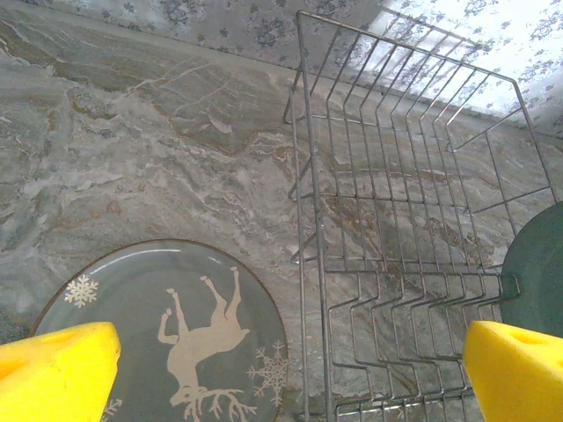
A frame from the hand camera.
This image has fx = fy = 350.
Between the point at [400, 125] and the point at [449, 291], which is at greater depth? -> point at [400, 125]
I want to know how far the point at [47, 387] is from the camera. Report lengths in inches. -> 2.7
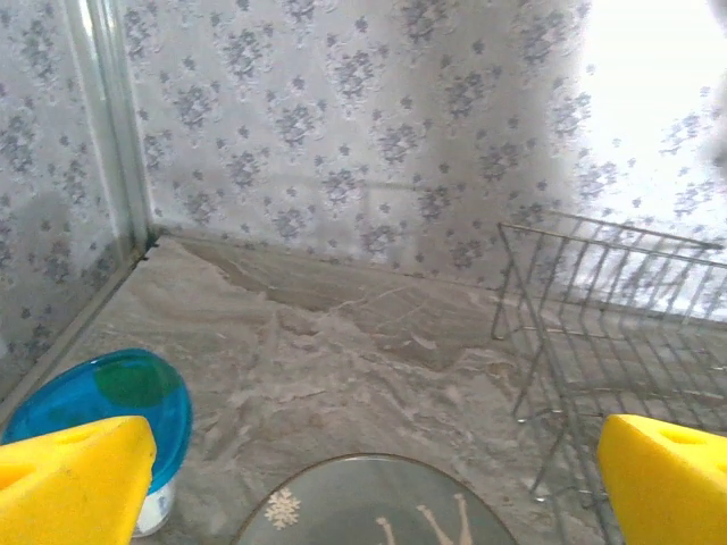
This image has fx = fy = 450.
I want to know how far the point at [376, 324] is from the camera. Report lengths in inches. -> 19.8
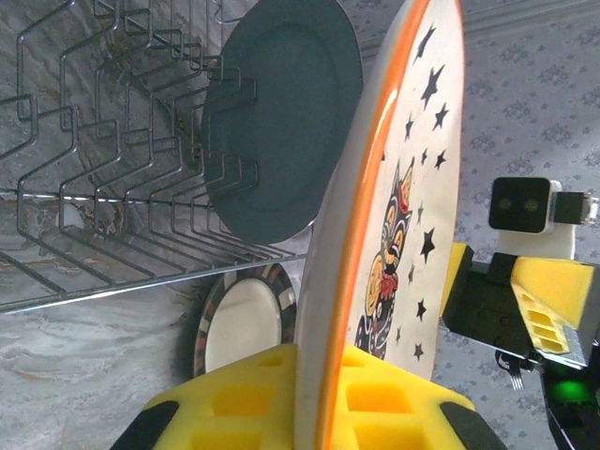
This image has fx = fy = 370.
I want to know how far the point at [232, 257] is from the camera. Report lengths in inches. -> 17.8
